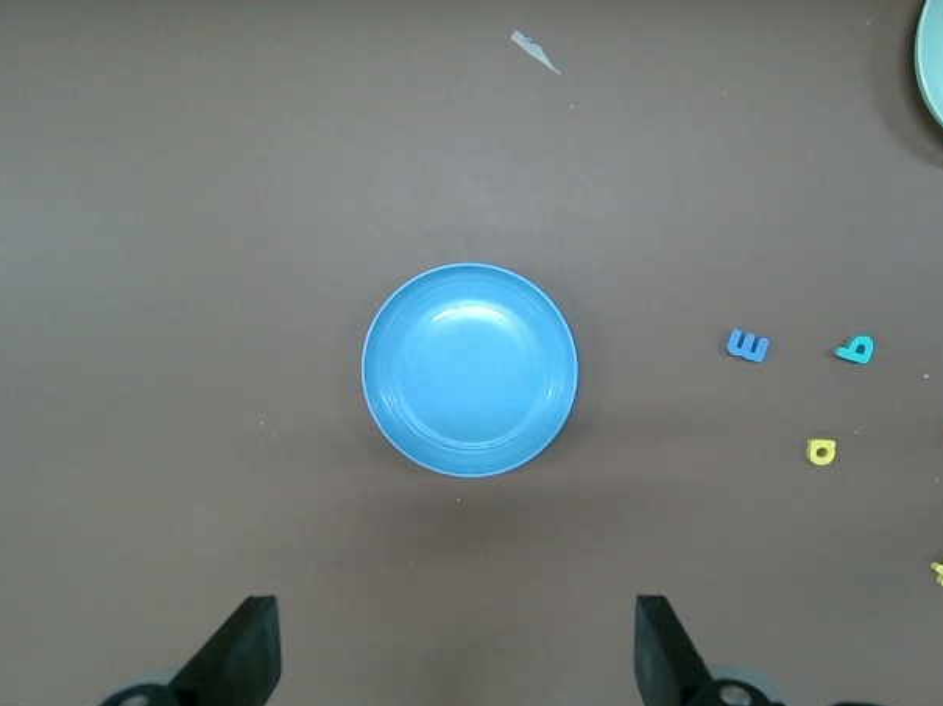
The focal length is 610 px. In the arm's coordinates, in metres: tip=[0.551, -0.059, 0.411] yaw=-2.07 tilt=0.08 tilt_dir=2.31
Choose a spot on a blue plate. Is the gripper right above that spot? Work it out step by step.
Blue plate: at (469, 370)
Where the gripper would land: (498, 373)
Error right in the image ~ -0.027 m
Error up in the image ~ 0.004 m
Image right, in the arm's axes = (cos(yaw), sin(yaw)) = (cos(-2.07), sin(-2.07)) = (-0.479, -0.878)
Image up, in the arm's axes = (-sin(yaw), cos(yaw)) = (0.878, -0.479)
Move = error right * image right + error up * image up = -0.027 * (-0.479, -0.878) + 0.004 * (0.878, -0.479) = (0.016, 0.022) m
New position = tip + move = (0.551, -0.059) + (0.016, 0.022) = (0.567, -0.037) m
Distance to move = sqrt(0.016**2 + 0.022**2) = 0.027 m
Lined up (within 0.02 m)? 0.027 >= 0.02, so no
